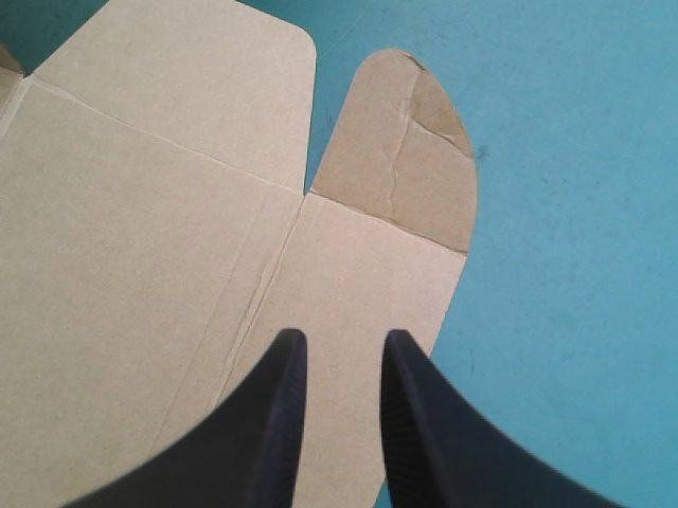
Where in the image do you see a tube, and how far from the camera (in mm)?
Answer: can't see any tube
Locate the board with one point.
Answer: (160, 266)
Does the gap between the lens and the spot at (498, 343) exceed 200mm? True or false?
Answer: true
